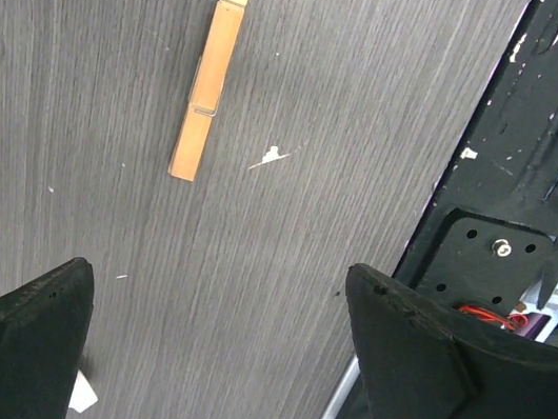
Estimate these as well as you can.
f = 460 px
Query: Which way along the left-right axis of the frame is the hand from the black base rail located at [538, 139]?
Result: left
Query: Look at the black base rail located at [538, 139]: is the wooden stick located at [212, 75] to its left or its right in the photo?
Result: left
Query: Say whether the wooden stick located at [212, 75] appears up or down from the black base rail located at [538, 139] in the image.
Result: up
